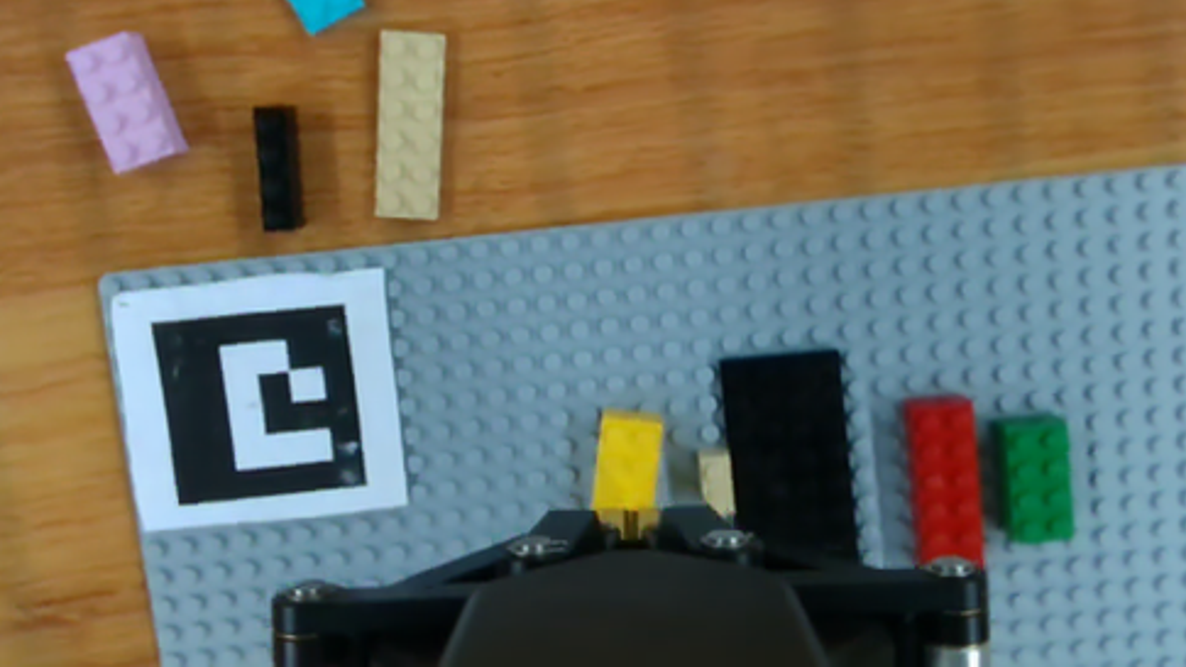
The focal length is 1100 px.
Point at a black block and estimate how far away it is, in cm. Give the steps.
Position in the image: (783, 397)
Endpoints: (731, 465), (847, 453)
Size in the image = sqrt((847 - 731)^2 + (465 - 453)^2) = 117 px
True size ≈ 3.1 cm
Distance = focal length * true size / size in the image = 1100 * 3.1 / 117 = 29.1 cm
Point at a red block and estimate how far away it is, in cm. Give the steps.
Position in the image: (940, 419)
Endpoints: (910, 484), (978, 478)
Size in the image = sqrt((978 - 910)^2 + (484 - 478)^2) = 68 px
True size ≈ 1.8 cm
Distance = focal length * true size / size in the image = 1100 * 1.8 / 68 = 29.1 cm
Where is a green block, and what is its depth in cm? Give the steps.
Position in the image: (1033, 436)
Endpoints: (1029, 419), (1041, 541)
Size in the image = sqrt((1041 - 1029)^2 + (541 - 419)^2) = 123 px
True size ≈ 3.3 cm
Distance = focal length * true size / size in the image = 1100 * 3.3 / 123 = 29.5 cm
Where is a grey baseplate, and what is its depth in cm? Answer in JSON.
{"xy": [1072, 299], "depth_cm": 29.5}
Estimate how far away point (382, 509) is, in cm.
30.1
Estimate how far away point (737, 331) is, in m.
0.296
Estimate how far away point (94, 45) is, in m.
0.277
